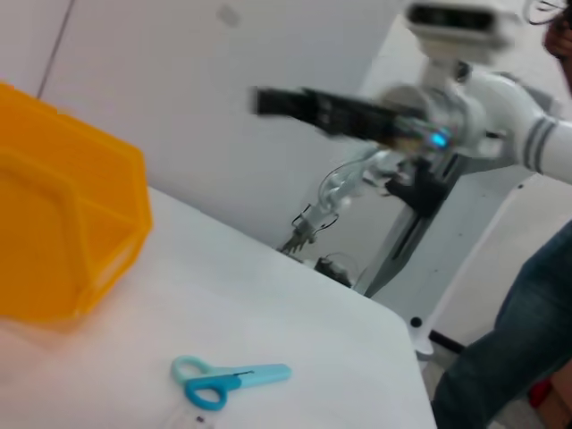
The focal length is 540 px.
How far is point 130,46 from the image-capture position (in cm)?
76.6

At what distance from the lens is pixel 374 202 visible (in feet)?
7.609

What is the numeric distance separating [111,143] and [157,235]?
19.0 cm

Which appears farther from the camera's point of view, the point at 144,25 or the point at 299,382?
the point at 144,25

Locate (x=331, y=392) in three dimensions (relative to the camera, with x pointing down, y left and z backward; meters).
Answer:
(0.162, -0.047, -0.502)

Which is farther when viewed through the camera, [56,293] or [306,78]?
[306,78]

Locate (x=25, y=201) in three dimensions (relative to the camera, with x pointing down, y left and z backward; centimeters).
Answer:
(-1.0, 16.2, -35.0)

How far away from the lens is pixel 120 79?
779mm

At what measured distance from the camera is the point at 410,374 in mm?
617

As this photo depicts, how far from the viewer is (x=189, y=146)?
31.39 inches

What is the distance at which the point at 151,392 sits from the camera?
1.282 feet

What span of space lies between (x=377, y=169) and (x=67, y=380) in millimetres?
1653

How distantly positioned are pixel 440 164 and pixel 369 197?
37.5 centimetres

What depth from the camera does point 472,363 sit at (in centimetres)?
144.3

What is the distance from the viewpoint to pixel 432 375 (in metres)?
2.580

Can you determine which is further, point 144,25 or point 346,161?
point 346,161

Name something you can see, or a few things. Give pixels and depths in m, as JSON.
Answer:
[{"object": "yellow bin", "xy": [63, 242], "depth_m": 0.357}, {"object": "scissors", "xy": [228, 380], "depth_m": 0.432}]

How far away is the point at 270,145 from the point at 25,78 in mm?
341
